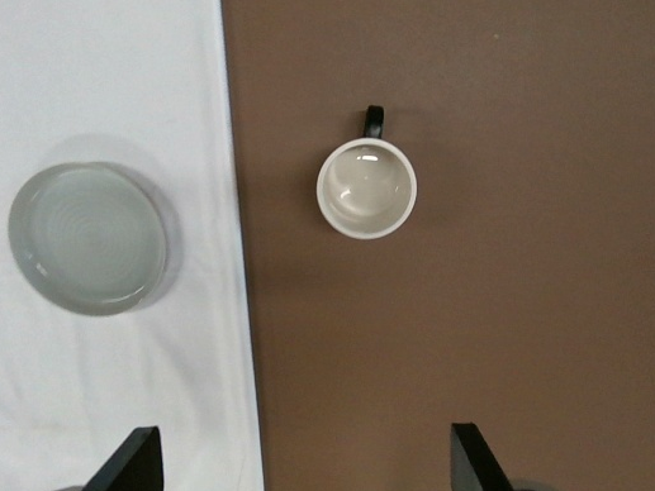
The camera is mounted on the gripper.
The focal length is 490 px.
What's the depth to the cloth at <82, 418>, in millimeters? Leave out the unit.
650
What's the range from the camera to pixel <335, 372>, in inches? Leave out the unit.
24.0
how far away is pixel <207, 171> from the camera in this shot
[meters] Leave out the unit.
0.562
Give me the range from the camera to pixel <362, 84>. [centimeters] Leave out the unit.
52.8
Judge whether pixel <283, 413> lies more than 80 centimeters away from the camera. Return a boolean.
false
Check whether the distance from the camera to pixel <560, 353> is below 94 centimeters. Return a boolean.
true
